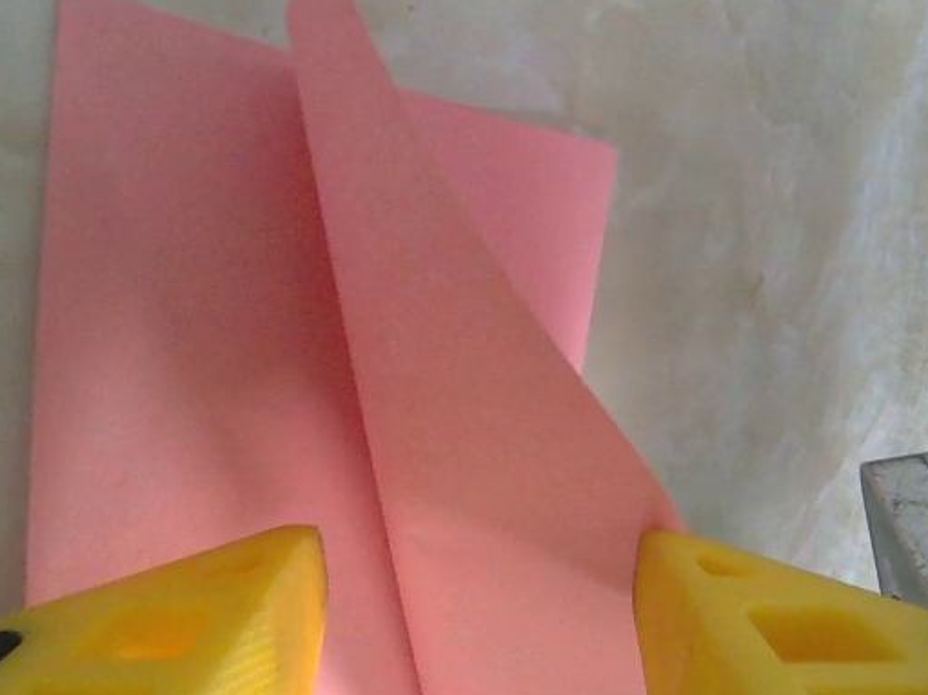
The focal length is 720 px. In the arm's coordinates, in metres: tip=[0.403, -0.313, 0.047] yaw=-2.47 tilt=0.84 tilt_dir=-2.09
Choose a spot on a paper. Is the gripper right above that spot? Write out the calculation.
Paper: at (258, 362)
Going straight down, the gripper lands at: (452, 549)
Gap right in the image ≈ -0.016 m
Gap up in the image ≈ 0.025 m
Image right, in the arm's axes = (cos(yaw), sin(yaw)) = (cos(-2.47), sin(-2.47)) = (-0.783, -0.622)
Image up, in the arm's axes = (-sin(yaw), cos(yaw)) = (0.622, -0.783)
Move = gap right · image right + gap up · image up = -0.016 · (-0.783, -0.622) + 0.025 · (0.622, -0.783) = (0.028, -0.010) m
New position = tip + move = (0.403, -0.313) + (0.028, -0.010) = (0.431, -0.323) m
Length of the move = √(0.028² + (-0.010)²) = 0.030 m
Lined up (within 0.02 m)? 0.030 ≥ 0.02, so no
